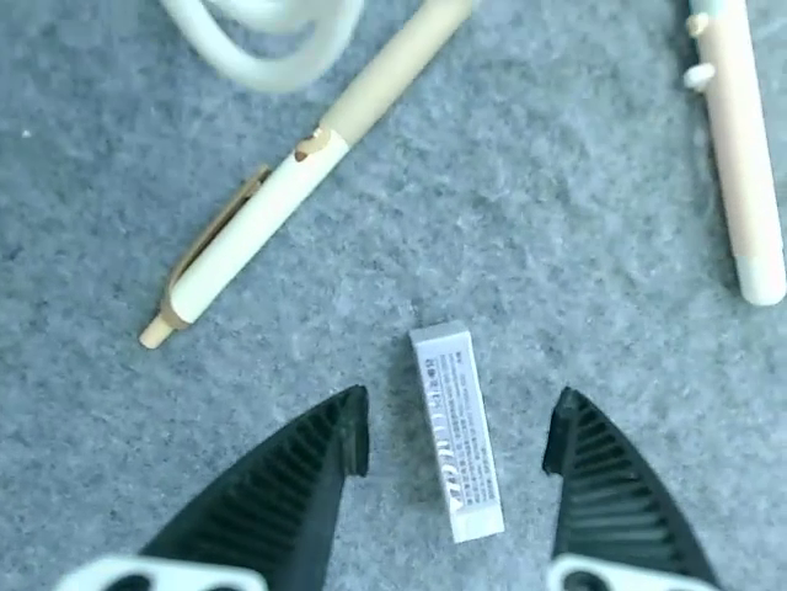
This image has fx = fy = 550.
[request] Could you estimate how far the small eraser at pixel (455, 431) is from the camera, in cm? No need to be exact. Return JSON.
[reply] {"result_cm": 15}
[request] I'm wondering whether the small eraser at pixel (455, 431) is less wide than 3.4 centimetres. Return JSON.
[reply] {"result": true}
